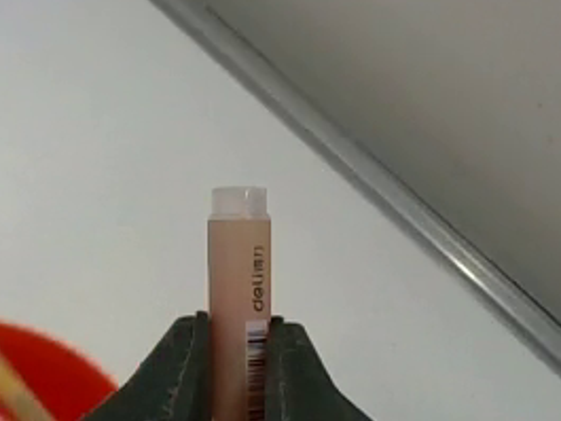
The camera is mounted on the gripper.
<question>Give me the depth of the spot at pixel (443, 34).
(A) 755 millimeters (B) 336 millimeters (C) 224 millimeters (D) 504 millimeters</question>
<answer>(D) 504 millimeters</answer>
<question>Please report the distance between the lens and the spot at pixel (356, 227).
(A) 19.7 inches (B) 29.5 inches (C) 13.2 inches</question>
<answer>(A) 19.7 inches</answer>
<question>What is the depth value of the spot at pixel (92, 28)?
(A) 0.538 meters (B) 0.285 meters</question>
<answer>(A) 0.538 meters</answer>
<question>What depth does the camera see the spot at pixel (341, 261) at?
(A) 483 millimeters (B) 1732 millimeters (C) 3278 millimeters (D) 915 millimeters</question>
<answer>(A) 483 millimeters</answer>
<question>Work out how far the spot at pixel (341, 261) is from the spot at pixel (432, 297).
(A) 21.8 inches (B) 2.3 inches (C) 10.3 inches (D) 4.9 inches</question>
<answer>(B) 2.3 inches</answer>
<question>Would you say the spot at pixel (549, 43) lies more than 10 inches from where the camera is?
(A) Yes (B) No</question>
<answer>(A) Yes</answer>
